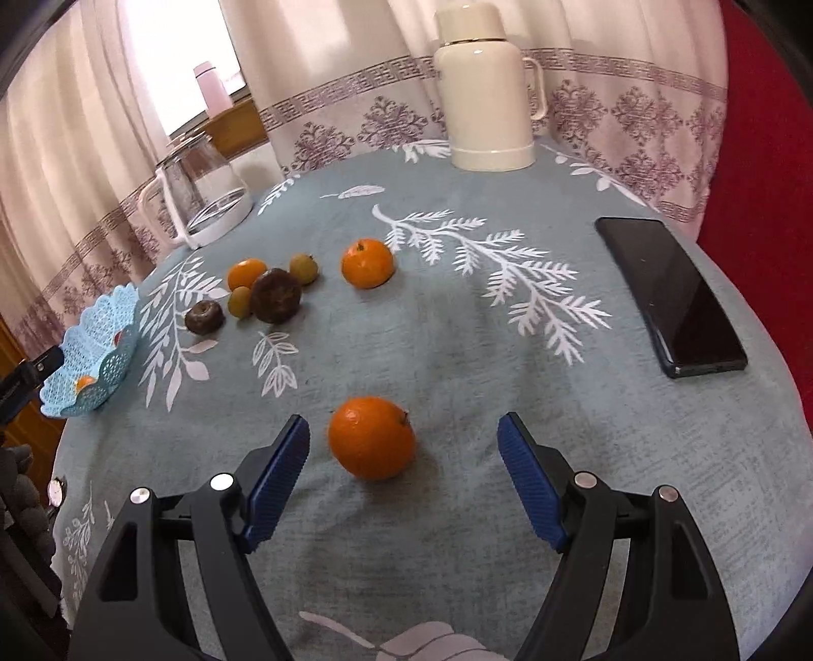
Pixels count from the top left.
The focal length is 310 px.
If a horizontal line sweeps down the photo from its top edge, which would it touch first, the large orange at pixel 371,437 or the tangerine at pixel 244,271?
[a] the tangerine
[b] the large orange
a

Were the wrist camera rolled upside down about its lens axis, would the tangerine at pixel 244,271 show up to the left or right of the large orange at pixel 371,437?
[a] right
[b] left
a

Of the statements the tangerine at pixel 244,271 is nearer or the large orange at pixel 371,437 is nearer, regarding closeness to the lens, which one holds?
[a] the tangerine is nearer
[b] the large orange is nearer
b

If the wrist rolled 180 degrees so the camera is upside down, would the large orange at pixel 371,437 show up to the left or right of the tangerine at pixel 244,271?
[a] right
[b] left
b

